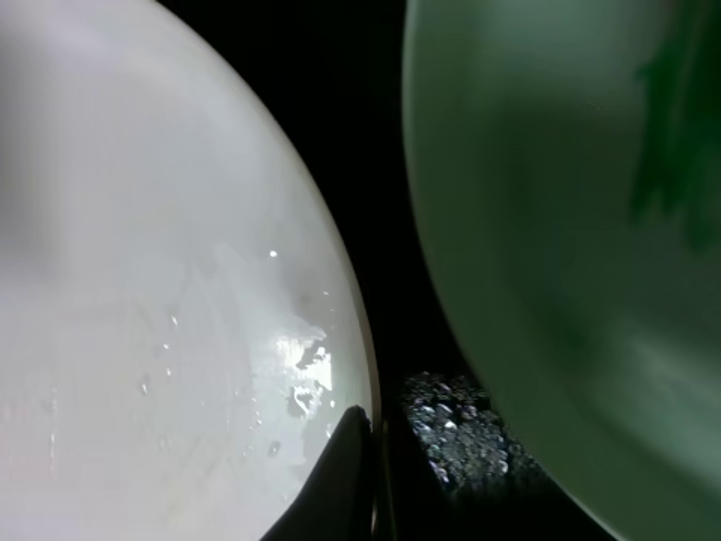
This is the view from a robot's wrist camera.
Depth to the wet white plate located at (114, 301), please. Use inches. 4.7 in.
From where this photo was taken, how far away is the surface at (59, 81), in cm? 11.2 cm.
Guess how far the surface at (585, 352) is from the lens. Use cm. 9.3 cm.
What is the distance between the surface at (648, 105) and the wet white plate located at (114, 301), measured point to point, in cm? 12.2 cm.
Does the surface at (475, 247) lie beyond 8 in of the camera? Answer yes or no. No.
